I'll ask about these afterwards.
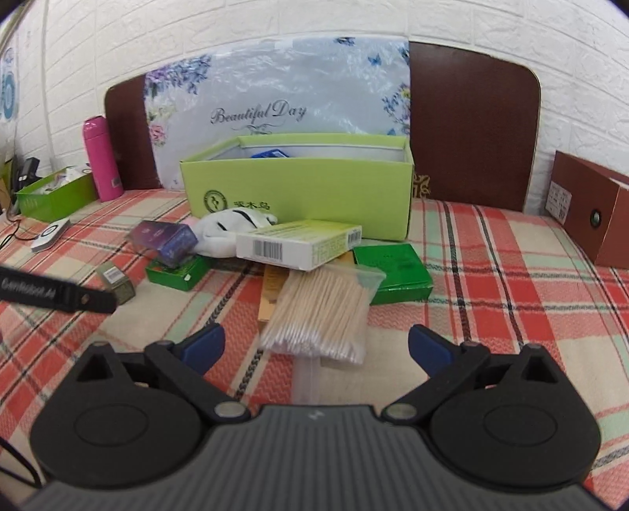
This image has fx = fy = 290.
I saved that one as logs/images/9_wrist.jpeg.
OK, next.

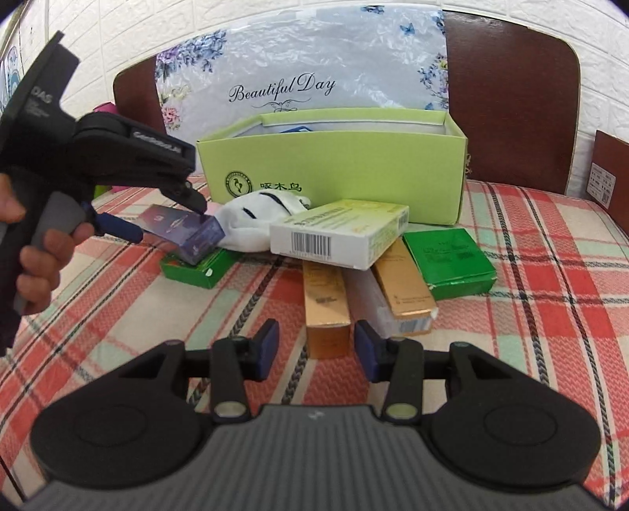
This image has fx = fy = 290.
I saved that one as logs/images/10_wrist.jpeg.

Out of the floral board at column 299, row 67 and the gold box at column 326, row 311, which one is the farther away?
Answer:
the floral board
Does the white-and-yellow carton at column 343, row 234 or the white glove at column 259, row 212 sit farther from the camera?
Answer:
the white glove
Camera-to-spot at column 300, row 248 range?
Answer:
17.8 centimeters
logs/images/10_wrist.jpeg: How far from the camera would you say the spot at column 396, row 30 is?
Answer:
28.5 centimeters
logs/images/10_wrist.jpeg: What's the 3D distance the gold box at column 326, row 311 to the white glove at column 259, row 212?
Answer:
11.4 centimeters
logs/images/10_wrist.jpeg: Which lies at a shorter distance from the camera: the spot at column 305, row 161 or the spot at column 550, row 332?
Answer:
the spot at column 550, row 332
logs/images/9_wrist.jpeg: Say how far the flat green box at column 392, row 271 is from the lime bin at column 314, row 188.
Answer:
12.1 centimeters
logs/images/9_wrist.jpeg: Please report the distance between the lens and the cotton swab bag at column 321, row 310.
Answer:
18.6 centimeters
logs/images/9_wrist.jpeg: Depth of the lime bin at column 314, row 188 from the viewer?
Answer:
30.2 centimeters
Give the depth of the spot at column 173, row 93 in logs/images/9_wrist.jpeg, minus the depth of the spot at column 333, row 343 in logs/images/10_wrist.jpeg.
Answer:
27.2 centimeters
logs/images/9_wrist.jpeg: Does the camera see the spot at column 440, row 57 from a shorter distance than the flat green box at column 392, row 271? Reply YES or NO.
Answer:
NO
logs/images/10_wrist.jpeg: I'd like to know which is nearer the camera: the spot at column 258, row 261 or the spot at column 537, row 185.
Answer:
the spot at column 258, row 261
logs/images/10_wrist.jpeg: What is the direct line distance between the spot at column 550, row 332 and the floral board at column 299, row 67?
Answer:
42.3 centimeters
